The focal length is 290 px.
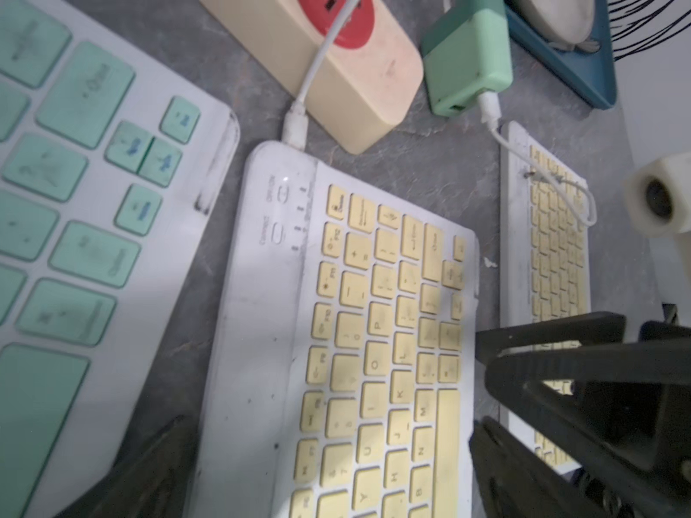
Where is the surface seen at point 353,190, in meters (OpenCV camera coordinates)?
(0.003, -0.030, 0.137)

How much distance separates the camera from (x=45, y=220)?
0.076 metres

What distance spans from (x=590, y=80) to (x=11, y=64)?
1.592 ft

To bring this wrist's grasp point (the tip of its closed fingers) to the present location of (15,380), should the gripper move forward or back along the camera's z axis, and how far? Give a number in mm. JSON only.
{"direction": "back", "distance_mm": 25}

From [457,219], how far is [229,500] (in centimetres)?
17.4

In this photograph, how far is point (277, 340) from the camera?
10.9cm

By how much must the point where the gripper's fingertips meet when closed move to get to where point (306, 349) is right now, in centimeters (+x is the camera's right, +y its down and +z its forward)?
(-1.2, -1.7, 2.1)

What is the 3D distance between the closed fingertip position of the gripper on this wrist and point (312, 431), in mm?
24

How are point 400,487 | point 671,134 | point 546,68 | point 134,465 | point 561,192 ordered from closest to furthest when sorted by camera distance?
point 134,465, point 400,487, point 561,192, point 546,68, point 671,134

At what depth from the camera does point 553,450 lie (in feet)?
0.721

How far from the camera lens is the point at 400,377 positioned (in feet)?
0.466

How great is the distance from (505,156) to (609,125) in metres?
0.288

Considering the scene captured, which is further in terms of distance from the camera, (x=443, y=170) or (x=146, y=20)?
(x=443, y=170)

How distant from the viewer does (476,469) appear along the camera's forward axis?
9.3 cm

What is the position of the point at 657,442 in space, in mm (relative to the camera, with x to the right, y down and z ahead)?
(111, 61, 107)

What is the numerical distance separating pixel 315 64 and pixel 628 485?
0.178m

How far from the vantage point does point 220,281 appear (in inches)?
4.09

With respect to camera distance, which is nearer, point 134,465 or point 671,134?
point 134,465

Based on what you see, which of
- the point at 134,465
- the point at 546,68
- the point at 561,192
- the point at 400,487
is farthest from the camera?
the point at 546,68

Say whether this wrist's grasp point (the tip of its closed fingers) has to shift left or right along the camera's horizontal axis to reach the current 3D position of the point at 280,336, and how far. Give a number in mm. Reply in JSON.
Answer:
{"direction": "left", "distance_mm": 21}

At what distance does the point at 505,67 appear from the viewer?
159 millimetres

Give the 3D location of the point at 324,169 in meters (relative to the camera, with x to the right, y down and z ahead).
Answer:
(-0.009, -0.037, 0.129)

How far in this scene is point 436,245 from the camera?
0.168m

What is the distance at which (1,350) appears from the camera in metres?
0.069

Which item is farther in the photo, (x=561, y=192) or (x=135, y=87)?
(x=561, y=192)

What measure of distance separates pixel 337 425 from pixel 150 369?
74 millimetres

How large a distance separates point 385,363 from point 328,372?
3.2 centimetres
